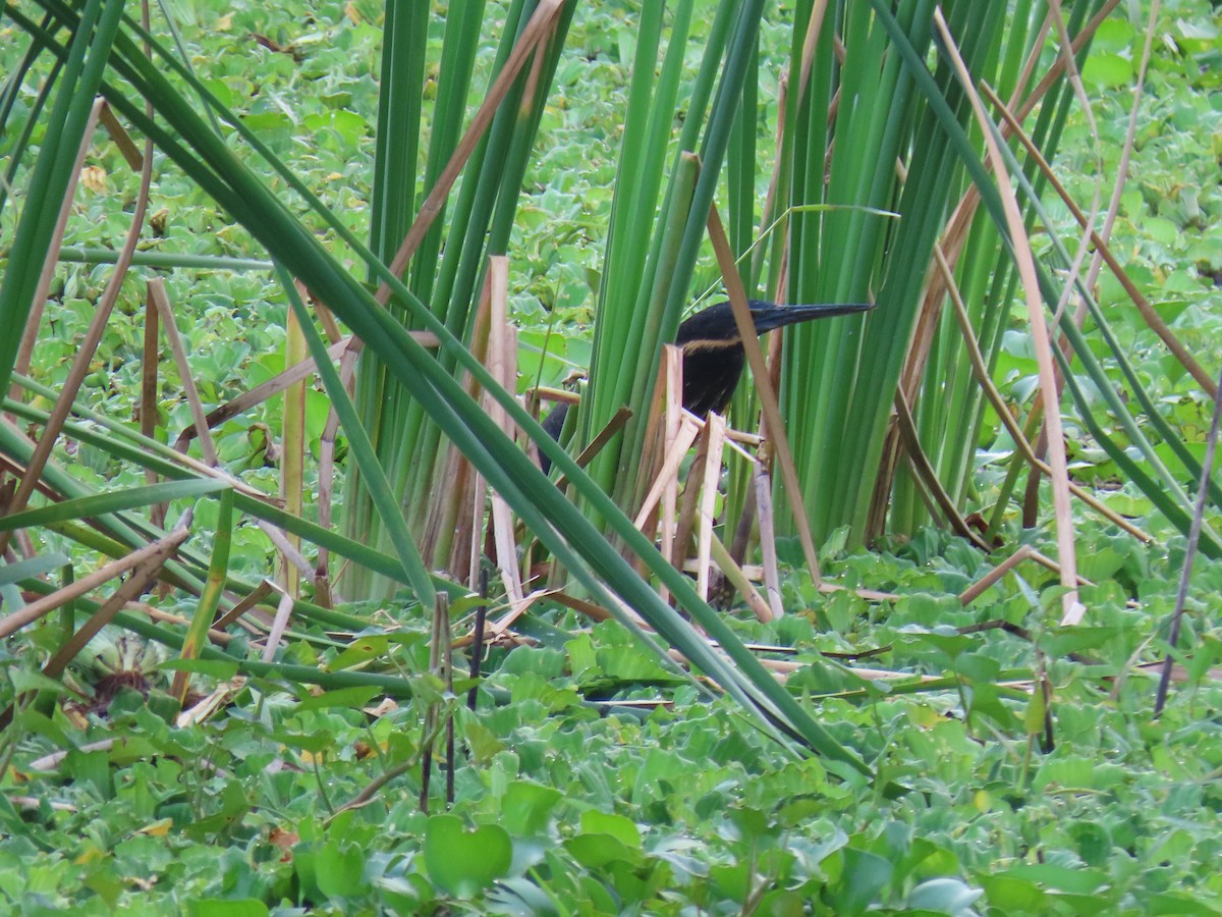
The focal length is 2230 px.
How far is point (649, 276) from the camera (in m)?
1.394
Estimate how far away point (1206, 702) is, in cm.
122.1
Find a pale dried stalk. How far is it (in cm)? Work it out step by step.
Location: (1037, 332)
Edges: (939, 10), (1080, 616)
Size in pixels = sqrt((1080 - 939)^2 + (616 - 10)^2) = 622 px
Physical size: about 35.9 cm
Distance = focal length * physical size / size in pixels = 2230 * 35.9 / 622 = 128.7 cm
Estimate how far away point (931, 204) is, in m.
1.440
